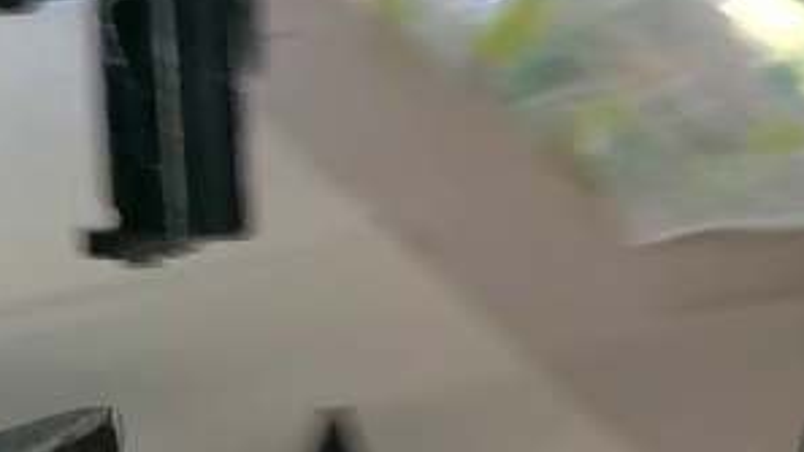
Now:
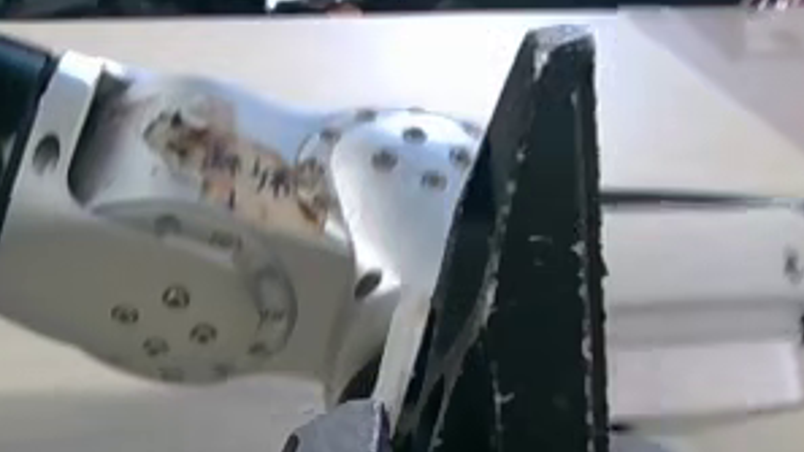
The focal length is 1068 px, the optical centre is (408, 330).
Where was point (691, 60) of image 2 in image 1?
hidden
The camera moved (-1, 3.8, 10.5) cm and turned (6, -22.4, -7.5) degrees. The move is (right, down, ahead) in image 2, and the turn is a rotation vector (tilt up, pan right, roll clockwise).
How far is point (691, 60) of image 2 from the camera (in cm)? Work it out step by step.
Same point in image 1: hidden, so can't triangulate
Depth ≈ 58.8 cm
